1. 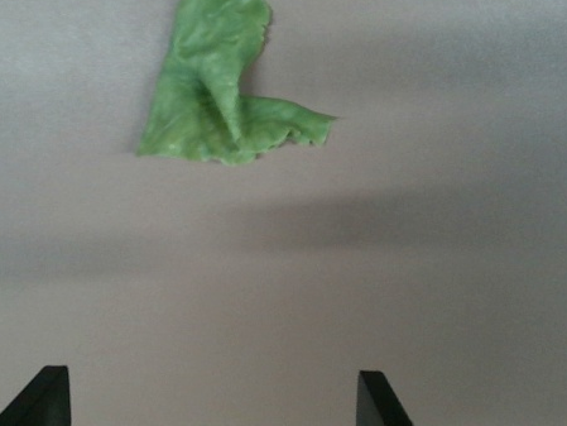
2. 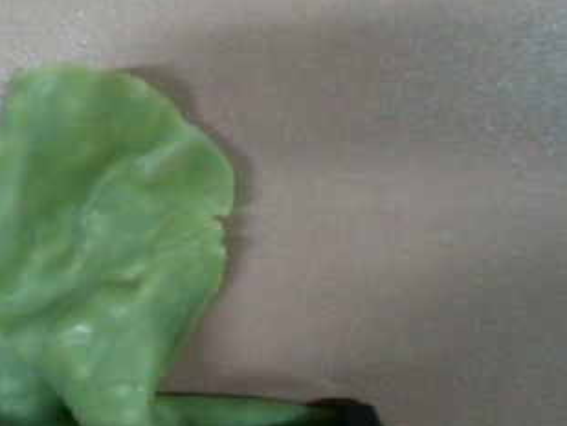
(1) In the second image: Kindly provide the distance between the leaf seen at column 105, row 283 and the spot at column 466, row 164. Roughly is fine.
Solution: A string stretched from the leaf seen at column 105, row 283 to the spot at column 466, row 164 would measure 76 millimeters.
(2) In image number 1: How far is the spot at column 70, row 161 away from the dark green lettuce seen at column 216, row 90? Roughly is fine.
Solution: A straight line from the spot at column 70, row 161 to the dark green lettuce seen at column 216, row 90 would be 106 millimeters long.
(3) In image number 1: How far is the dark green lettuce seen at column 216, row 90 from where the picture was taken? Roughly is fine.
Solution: Looking through the camera, the dark green lettuce seen at column 216, row 90 is about 259 millimeters away.
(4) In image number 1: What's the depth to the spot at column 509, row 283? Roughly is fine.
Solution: The estimated depth of the spot at column 509, row 283 from the camera is 328 millimeters.
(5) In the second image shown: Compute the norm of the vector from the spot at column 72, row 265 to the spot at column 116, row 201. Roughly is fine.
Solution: The spot at column 116, row 201 lies at a distance from the spot at column 72, row 265 of about 15 millimeters.
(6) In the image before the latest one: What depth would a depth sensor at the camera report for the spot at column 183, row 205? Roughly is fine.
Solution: Looking through the camera, the spot at column 183, row 205 is about 303 millimeters away.
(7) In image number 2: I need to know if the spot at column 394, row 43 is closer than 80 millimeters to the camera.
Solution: nope
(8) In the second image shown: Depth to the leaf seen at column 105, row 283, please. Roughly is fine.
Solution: From the look of it, the leaf seen at column 105, row 283 is 130 millimeters from the camera.
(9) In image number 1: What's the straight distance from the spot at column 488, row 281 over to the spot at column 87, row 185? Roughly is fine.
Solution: The spot at column 87, row 185 lies at a distance from the spot at column 488, row 281 of about 263 millimeters.
